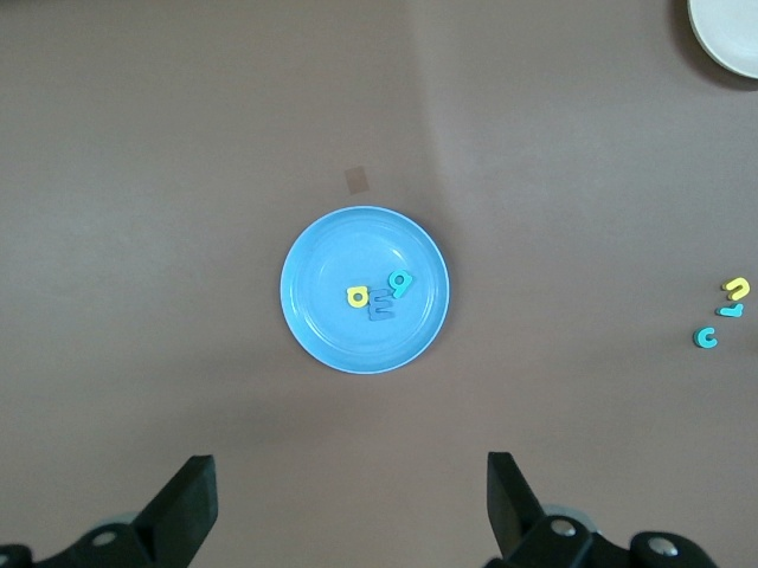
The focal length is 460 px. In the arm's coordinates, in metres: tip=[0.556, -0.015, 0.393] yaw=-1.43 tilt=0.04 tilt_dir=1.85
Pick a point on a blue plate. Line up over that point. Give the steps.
Blue plate: pixel (353, 247)
Going straight down, the gripper lands at: (386, 310)
Offset right in the picture ~ -0.039 m
Offset up in the picture ~ 0.076 m
Picture right, in the arm's axes = (cos(yaw), sin(yaw)) = (cos(-1.43), sin(-1.43)) = (0.140, -0.990)
Picture up, in the arm's axes = (-sin(yaw), cos(yaw)) = (0.990, 0.140)
Move = offset right * picture right + offset up * picture up = -0.039 * (0.140, -0.990) + 0.076 * (0.990, 0.140) = (0.070, 0.049) m
Target = tip + move = (0.556, -0.015) + (0.070, 0.049) = (0.626, 0.034) m
Distance to move = sqrt(0.070**2 + 0.049**2) = 0.085 m
Lined up before the move (within 0.02 m)? 0.085 >= 0.02, so no
